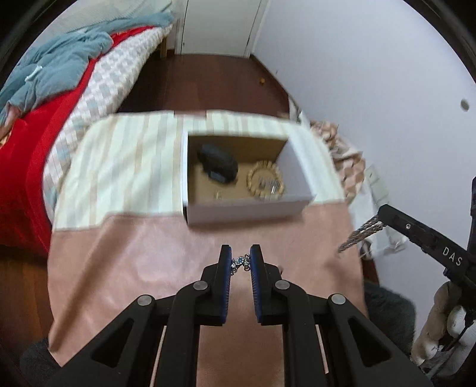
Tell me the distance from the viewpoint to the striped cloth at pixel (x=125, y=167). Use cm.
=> about 27 cm
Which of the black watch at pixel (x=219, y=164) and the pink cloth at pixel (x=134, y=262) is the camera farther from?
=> the black watch
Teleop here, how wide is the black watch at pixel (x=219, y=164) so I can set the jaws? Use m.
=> about 0.07 m
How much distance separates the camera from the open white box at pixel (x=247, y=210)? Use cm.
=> about 24 cm
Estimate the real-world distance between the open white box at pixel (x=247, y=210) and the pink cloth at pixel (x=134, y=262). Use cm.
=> about 17 cm
